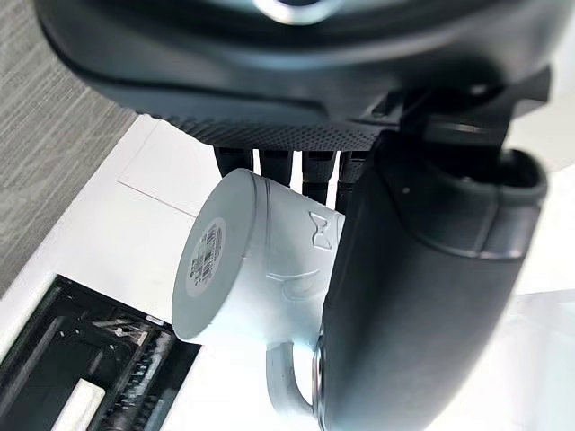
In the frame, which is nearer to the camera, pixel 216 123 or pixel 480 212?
pixel 480 212

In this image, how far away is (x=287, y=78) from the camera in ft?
0.148

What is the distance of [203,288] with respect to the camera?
0.318 feet

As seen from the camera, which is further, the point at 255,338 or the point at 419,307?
the point at 255,338

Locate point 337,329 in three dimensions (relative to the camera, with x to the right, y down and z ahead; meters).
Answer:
(0.009, 0.024, 0.062)

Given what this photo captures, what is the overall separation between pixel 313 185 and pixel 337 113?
0.275 feet

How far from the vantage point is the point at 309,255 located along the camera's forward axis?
94 millimetres

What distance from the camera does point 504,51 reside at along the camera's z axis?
0.127 ft

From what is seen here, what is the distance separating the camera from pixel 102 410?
0.709 metres

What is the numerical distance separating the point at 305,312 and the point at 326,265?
18mm

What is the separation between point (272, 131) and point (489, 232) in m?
0.064

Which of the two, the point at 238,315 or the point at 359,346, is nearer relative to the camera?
the point at 359,346

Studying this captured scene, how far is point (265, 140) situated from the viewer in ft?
0.297

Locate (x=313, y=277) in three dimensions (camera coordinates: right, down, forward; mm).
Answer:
(4, 17, 92)

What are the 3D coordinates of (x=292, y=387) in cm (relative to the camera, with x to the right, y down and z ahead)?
(-0.3, 5.2, 8.7)

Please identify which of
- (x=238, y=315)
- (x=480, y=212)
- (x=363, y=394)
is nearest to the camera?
(x=480, y=212)

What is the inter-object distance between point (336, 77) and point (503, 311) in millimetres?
50

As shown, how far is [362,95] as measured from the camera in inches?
1.90

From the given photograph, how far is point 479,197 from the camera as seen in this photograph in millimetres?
39

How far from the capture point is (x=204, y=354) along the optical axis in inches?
42.01

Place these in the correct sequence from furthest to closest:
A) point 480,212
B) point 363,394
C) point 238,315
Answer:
point 238,315 → point 363,394 → point 480,212

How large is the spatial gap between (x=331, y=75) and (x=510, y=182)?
0.032 metres
